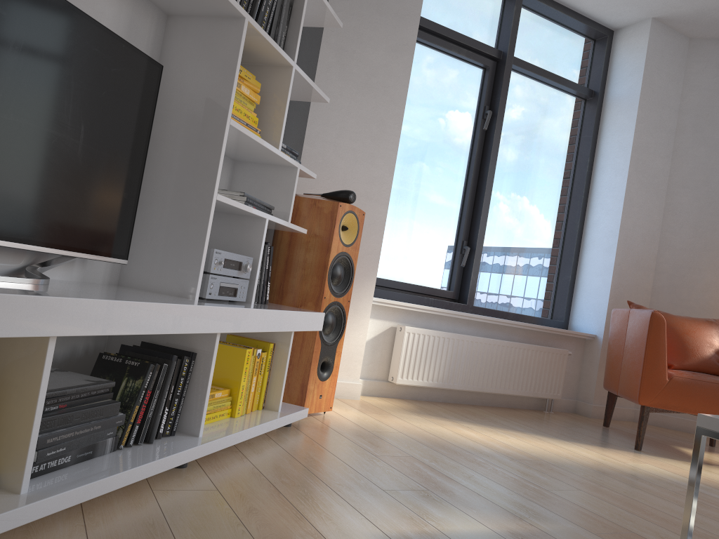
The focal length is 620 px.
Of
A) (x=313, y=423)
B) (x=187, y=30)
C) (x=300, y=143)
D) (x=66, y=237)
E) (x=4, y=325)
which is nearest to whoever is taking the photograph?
(x=4, y=325)

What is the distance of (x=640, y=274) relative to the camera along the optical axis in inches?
185

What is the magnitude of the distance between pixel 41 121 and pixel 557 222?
412cm

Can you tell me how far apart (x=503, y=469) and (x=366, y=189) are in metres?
1.74

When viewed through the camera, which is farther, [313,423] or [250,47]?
[313,423]

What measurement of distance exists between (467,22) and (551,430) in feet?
9.29

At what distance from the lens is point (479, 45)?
440cm

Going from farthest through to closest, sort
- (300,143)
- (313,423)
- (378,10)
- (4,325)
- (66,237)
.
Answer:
1. (378,10)
2. (300,143)
3. (313,423)
4. (66,237)
5. (4,325)

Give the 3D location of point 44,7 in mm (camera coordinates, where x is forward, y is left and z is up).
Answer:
(1490, 754, 628)

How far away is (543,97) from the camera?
4.79 meters

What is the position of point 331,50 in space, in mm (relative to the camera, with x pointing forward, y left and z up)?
(3444, 157, 1210)

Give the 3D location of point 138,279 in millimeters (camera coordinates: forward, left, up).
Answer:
(2060, 731, -34)

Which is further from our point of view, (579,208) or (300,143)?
(579,208)

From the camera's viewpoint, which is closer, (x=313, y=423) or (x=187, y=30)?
(x=187, y=30)

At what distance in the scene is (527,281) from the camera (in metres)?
4.80

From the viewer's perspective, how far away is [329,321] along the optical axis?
292 cm

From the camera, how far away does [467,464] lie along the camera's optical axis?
98.6 inches

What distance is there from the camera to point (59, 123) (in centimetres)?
158

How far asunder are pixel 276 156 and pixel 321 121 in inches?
42.2

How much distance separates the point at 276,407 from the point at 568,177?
11.1 feet

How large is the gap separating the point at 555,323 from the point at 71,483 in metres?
4.00

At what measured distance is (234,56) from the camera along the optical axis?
6.66ft

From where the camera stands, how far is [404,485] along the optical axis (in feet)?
6.83
